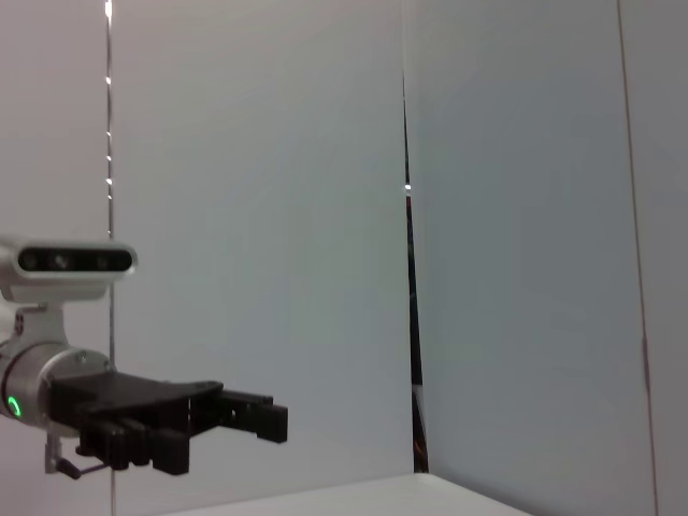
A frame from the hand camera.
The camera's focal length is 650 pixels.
Q1. Distance of the point at (258,128) from the lens, in m?
A1. 0.857

Q2. Given the point at (133,94) and the point at (398,404), return the one closer to the camera.
A2. point at (133,94)

Q3. Find the distance between the point at (227,373) and the camera. (in m)
A3. 0.826

Q4. Could you work out the distance between the point at (258,128) and the point at (112,209), in m?
A4. 0.214

Q5. Estimate the camera's range to the point at (112,209). (in m)
A5. 0.768

Q6. Find the distance between the point at (284,55) and the camera. (in m)
A6. 0.878

